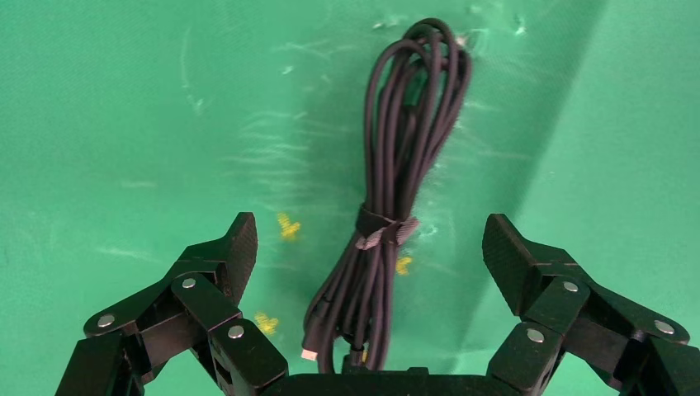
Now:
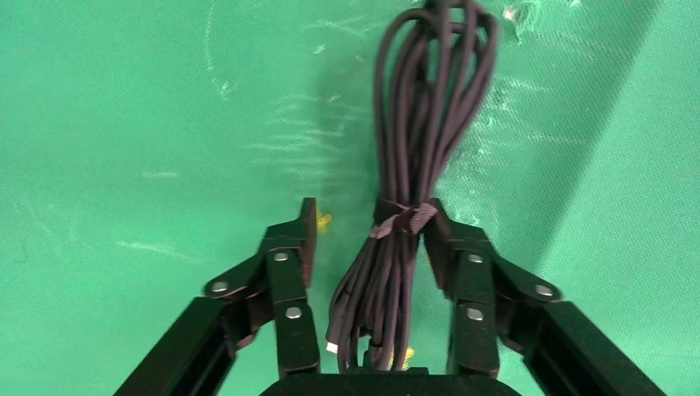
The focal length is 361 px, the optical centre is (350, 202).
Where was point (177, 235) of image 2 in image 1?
[153, 242]
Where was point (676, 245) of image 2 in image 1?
[615, 252]
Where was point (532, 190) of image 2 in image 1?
[484, 202]
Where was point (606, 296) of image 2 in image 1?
hidden
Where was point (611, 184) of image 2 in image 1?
[556, 196]
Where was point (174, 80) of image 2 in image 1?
[152, 96]
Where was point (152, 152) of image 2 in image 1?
[130, 163]
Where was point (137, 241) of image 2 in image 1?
[115, 247]
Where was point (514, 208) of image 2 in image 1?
[469, 218]
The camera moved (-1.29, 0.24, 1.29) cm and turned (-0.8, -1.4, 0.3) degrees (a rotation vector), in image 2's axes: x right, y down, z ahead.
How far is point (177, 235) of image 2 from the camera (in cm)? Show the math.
In image 1: (153, 242)
Lens distortion: small
Corrected for the turn = (153, 242) rotated by (0.8, 1.4, -0.3) degrees = (165, 237)
Shift in x = 165 - 177 = -12 px
Pixels from centre = 165 - 350 = -185 px
Depth = (focal length * move right - pixels from centre * move ahead) / shift = (361 * (-1.29) - (-185) * 1.29) / (-12) = (-465.69 - (-238.65)) / (-12) = -227.04 / (-12) = 18.9 cm
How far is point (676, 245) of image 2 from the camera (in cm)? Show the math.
In image 1: (615, 252)
Lens distortion: small
Corrected for the turn = (615, 252) rotated by (0.8, 1.4, -0.3) degrees = (629, 246)
Shift in x = 629 - 676 = -47 px
Pixels from centre = 629 - 350 = 279 px
Depth = (focal length * move right - pixels from centre * move ahead) / shift = (361 * (-1.29) - 279 * 1.29) / (-47) = (-465.69 - 359.91) / (-47) = -825.6 / (-47) = 17.6 cm
